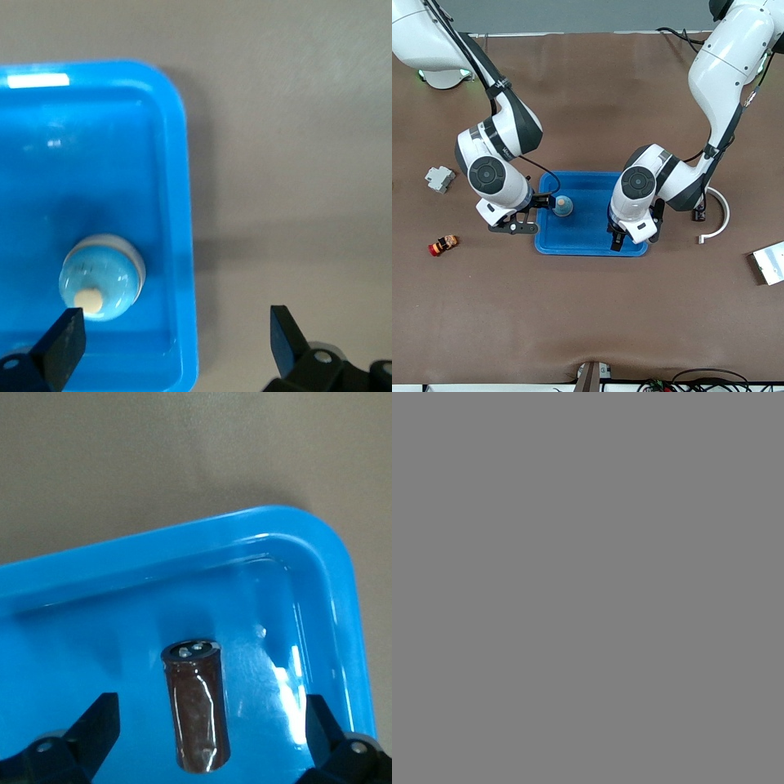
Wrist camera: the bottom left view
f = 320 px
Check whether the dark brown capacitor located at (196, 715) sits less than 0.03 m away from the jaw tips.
Yep

